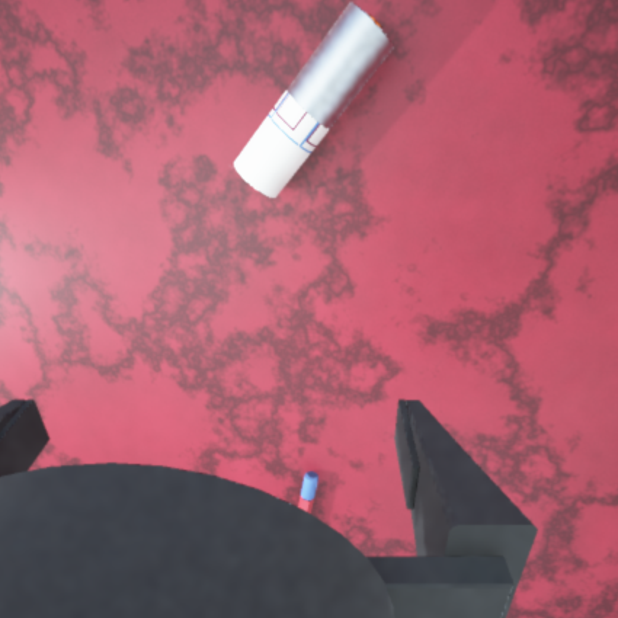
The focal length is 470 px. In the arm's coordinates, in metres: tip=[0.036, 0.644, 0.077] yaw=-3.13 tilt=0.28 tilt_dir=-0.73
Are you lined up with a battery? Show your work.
Battery: pixel (314, 101)
Going straight down, the gripper lands at: (304, 315)
Gap right in the image ≈ 0.010 m
Gap up in the image ≈ 0.088 m
Image right, in the arm's axes = (cos(yaw), sin(yaw)) = (cos(-3.13), sin(-3.13)) = (-1.000, -0.012)
Image up, in the arm's axes = (-sin(yaw), cos(yaw)) = (0.012, -1.000)
Move = gap right × image right + gap up × image up = 0.010 × (-1.000, -0.012) + 0.088 × (0.012, -1.000) = (-0.009, -0.088) m
Target = tip + move = (0.036, 0.644) + (-0.009, -0.088) = (0.027, 0.556) m
Length of the move = √((-0.009)² + (-0.088)²) = 0.088 m
Lined up (within 0.02 m)? 0.088 ≥ 0.02, so no
